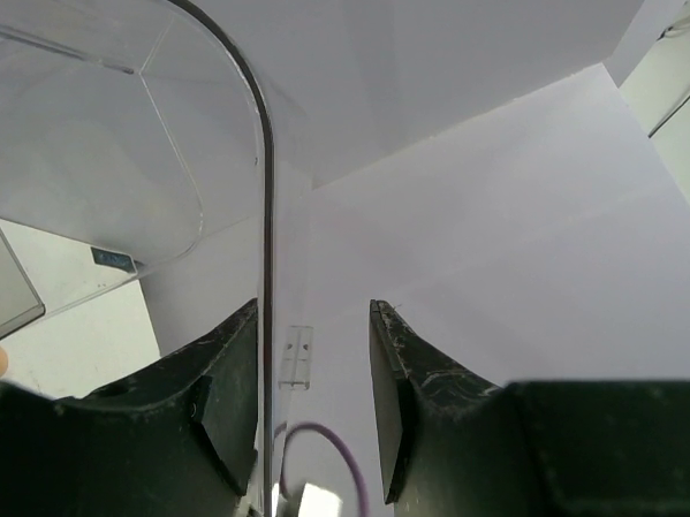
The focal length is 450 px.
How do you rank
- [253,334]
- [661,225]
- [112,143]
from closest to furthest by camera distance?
[253,334], [112,143], [661,225]

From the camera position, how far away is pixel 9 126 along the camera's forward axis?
43.1cm

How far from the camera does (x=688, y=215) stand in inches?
28.82

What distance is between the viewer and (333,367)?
80.2 centimetres

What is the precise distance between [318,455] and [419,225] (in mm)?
441

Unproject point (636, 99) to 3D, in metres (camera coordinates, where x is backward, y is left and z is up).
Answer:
(-1.414, -0.907, 0.495)

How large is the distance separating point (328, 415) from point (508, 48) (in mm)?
652

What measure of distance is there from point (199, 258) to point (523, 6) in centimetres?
67.7

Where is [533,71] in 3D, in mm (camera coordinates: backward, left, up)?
(-745, -311, 307)

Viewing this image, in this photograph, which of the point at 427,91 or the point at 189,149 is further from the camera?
the point at 427,91

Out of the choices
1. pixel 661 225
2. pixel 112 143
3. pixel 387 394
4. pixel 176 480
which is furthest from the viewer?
pixel 661 225

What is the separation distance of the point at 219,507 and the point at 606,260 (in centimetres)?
79.7

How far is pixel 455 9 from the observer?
0.54m

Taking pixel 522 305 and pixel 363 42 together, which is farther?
pixel 522 305

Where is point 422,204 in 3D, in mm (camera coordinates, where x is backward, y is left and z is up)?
(-814, -138, 97)

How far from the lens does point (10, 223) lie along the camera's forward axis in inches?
22.89

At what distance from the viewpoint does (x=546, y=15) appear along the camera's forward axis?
2.028ft

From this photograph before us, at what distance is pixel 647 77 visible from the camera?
1.42m

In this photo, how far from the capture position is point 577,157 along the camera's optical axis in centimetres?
77.7

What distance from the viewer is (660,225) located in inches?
28.99

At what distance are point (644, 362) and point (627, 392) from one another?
0.82 metres

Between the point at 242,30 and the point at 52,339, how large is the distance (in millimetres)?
450
